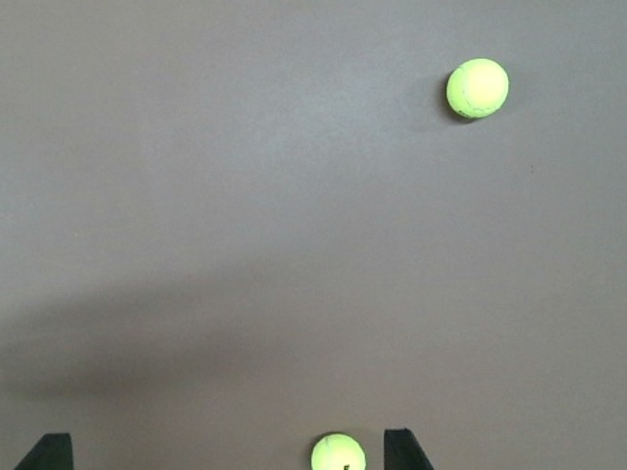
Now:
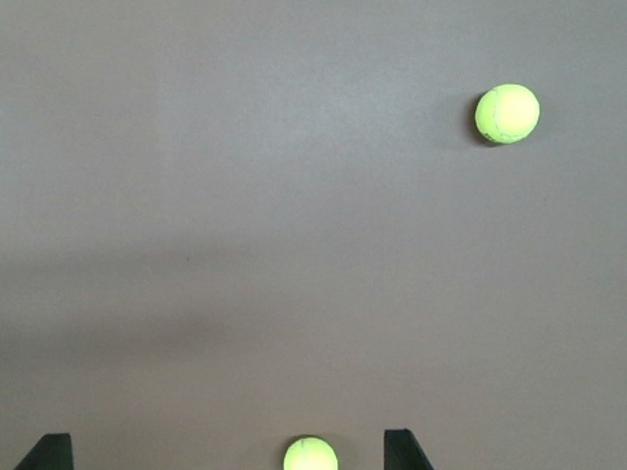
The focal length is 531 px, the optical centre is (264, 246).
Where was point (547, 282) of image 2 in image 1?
[546, 247]
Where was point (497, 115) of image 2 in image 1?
[467, 91]
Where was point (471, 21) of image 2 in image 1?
[429, 4]
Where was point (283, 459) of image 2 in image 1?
[310, 459]
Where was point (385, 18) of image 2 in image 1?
[344, 15]
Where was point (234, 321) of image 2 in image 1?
[243, 330]
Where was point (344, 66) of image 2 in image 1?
[312, 67]
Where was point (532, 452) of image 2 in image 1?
[560, 421]
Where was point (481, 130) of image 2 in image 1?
[455, 108]
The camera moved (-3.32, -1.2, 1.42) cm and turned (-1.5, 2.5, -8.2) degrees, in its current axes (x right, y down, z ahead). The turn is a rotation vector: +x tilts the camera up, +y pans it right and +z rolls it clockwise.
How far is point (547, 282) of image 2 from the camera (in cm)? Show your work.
Match in image 1: (546, 247)
Lens distortion: small
With the camera's turn undone = (546, 247) rotated by (1.5, -2.5, 8.2) degrees = (515, 271)
Parallax in x = 515 - 547 = -32 px
Pixels from centre = 515 - 264 = 251 px
Depth = (focal length × move right - pixels from centre × move ahead) / parallax = (531 × (-3.32) - 251 × 1.42) / (-32) = (-1762.92 - 356.42) / (-32) = -2119.34 / (-32) = 66.2 cm
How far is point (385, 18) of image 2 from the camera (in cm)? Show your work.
Match in image 1: (344, 15)
Lens distortion: small
With the camera's turn undone = (344, 15) rotated by (1.5, -2.5, 8.2) degrees = (354, 12)
Parallax in x = 354 - 385 = -31 px
Pixels from centre = 354 - 264 = 90 px
Depth = (focal length × move right - pixels from centre × move ahead) / parallax = (531 × (-3.32) - 90 × 1.42) / (-31) = (-1762.92 - 127.8) / (-31) = -1890.72 / (-31) = 61.0 cm
